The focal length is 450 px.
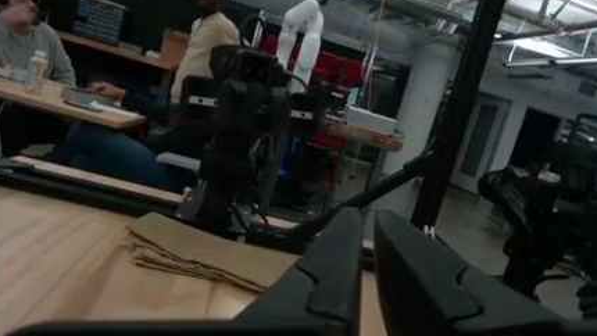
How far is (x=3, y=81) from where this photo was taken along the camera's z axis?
2.124m

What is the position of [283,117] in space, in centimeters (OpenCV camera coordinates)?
(-1.8, -6.7, 59.8)

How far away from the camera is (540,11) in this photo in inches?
191.98

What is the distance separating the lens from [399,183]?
0.808m

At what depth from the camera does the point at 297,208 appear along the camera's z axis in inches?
134.26

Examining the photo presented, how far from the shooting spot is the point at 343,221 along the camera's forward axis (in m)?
0.097

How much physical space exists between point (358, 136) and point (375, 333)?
213.2 centimetres

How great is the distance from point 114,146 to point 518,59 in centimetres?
511.0

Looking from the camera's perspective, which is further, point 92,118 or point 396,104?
point 396,104

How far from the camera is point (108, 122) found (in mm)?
1937

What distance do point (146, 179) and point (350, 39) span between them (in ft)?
12.540

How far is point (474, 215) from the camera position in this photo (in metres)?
5.864

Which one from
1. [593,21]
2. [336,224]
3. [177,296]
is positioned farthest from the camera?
[593,21]

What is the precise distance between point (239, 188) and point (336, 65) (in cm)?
414.9

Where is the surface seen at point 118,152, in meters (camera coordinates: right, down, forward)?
(-0.755, -0.068, 1.943)

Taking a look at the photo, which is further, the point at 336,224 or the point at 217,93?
the point at 217,93

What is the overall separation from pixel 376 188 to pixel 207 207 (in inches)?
11.79

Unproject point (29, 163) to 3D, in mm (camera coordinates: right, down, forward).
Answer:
(-495, -9, 860)

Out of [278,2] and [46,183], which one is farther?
[278,2]

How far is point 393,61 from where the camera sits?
17.507ft

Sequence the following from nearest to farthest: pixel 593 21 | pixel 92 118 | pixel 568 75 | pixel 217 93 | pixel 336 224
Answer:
pixel 336 224 < pixel 217 93 < pixel 92 118 < pixel 593 21 < pixel 568 75

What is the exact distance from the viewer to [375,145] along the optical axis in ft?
8.875

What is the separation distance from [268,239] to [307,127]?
25.2cm
